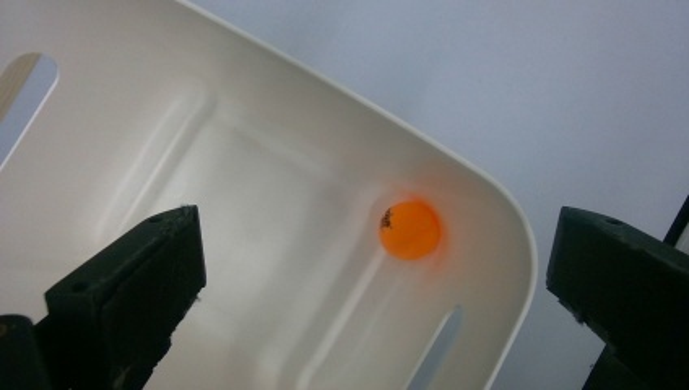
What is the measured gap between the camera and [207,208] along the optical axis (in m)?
0.282

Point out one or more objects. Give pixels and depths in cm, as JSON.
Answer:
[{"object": "small orange ball", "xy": [410, 228], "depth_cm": 26.3}, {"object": "cream plastic bin", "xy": [268, 163], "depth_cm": 28.0}]

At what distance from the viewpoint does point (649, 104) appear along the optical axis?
26.3 centimetres

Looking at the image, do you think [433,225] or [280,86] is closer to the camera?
[280,86]

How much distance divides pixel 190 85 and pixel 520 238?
0.844 feet

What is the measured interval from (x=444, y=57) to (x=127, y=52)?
0.226 m

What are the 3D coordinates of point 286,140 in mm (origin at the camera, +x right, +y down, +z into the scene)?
(-45, -43, 277)

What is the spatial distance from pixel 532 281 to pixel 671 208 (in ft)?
0.741

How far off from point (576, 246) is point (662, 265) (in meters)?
0.018

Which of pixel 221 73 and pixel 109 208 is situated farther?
pixel 109 208

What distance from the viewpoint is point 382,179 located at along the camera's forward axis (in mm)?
268

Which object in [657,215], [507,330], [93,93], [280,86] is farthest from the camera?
[657,215]

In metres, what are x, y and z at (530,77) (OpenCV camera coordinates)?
(0.144, -0.092, 0.273)

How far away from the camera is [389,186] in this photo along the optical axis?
10.53 inches

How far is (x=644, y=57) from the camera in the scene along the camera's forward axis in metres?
0.266

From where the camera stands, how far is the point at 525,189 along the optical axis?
0.877ft

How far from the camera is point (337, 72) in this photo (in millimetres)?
286

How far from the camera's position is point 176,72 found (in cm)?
26.0
